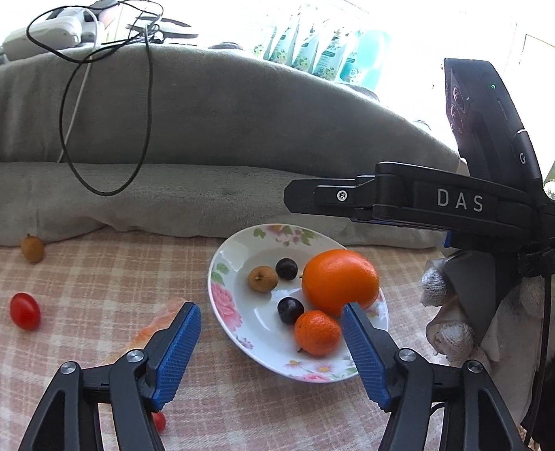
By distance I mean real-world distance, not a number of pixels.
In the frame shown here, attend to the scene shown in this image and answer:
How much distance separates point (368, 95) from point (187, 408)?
1.488ft

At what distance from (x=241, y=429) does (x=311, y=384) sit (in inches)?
2.83

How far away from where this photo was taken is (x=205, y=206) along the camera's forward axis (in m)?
0.246

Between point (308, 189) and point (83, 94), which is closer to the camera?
point (308, 189)

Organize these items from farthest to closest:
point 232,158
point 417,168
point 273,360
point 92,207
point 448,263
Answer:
1. point 232,158
2. point 92,207
3. point 273,360
4. point 448,263
5. point 417,168

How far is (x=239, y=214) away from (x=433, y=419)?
1.022 feet

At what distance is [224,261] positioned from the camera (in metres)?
0.221

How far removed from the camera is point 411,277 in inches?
13.56

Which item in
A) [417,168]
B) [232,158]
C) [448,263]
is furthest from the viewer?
[232,158]

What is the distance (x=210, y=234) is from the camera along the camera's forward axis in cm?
26.8

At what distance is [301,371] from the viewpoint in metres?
0.157

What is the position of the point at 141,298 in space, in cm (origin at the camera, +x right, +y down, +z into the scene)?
(-12.1, 6.3, 19.1)

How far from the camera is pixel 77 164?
7.90 inches

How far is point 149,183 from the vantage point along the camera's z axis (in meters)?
0.221

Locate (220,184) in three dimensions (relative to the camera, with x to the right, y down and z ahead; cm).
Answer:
(-6.0, -4.3, 25.5)

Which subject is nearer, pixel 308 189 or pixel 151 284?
pixel 308 189

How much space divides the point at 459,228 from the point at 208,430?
0.189 meters

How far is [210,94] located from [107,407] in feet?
0.953

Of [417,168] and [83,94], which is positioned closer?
[417,168]

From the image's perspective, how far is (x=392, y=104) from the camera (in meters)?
1.124

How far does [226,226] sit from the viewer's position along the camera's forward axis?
0.267 meters

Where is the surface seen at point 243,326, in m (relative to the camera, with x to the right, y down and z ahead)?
(-0.026, 0.078, 0.182)

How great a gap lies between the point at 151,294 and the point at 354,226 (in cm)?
27.5
